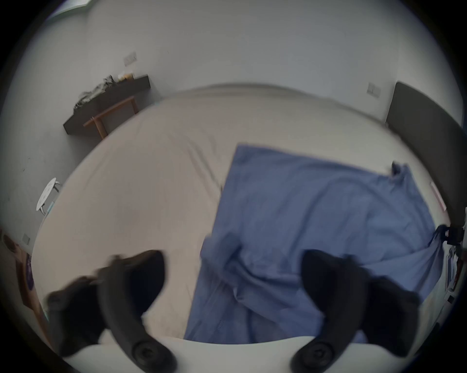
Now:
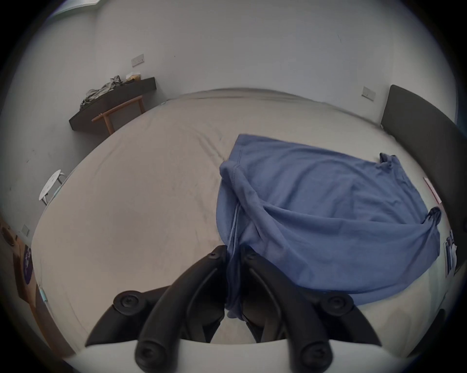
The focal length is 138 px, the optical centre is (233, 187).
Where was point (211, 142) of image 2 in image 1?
[204, 156]
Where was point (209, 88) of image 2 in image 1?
[205, 84]
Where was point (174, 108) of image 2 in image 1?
[167, 109]
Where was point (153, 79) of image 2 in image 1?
[147, 77]
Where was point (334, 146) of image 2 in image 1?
[344, 155]
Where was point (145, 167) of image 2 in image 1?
[130, 190]
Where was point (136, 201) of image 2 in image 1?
[123, 236]
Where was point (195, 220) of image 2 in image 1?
[185, 267]
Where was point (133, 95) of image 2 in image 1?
[126, 95]
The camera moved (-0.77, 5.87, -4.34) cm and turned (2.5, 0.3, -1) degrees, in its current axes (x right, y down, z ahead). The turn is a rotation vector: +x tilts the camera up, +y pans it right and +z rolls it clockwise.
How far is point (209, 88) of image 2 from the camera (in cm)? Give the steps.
In image 1: (205, 84)
Lens distortion: too large to triangulate
Depth ≈ 98.4 cm
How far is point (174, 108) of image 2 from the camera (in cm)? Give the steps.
In image 1: (167, 109)
Lens distortion: too large to triangulate
Depth ≈ 62.9 cm
